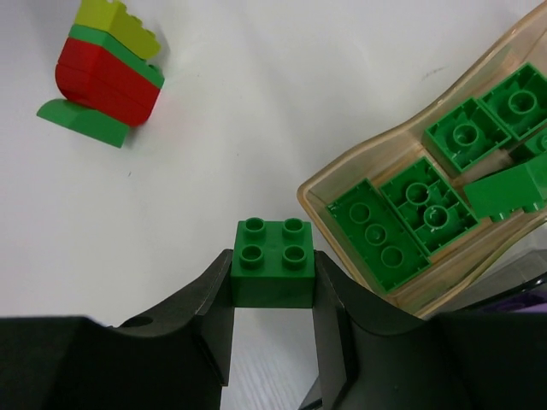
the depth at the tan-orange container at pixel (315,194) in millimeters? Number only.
178
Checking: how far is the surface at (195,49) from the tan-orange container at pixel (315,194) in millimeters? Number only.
175
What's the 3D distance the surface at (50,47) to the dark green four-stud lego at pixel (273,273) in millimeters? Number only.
339
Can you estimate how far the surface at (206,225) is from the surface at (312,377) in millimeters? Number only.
126
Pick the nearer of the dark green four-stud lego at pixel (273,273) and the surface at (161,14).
dark green four-stud lego at pixel (273,273)
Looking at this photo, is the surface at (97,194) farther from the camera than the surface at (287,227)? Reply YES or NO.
YES
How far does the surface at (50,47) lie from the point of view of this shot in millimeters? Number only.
316
